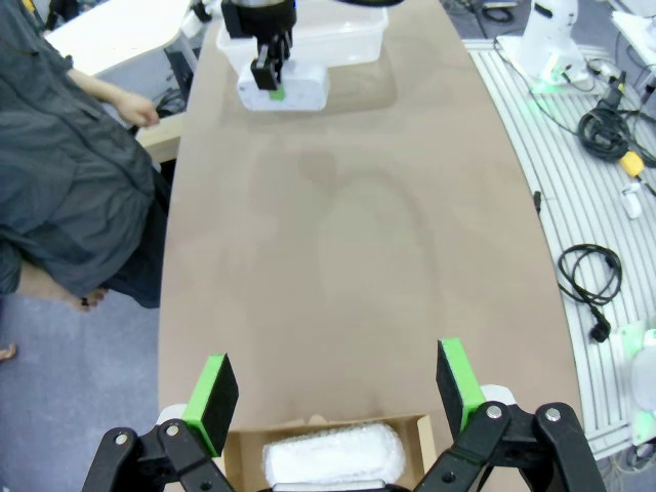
Comparing how far the point at (197, 26) and the point at (124, 341) are from the camera, the nearer is the point at (197, 26).
Of the point at (62, 274) and the point at (502, 354), the one nearer the lens is the point at (502, 354).
The point at (60, 161) sits 47.4 cm from the camera.
Measured in 3D, the distance from the point at (502, 354) to the point at (60, 161) is 72.2 cm.
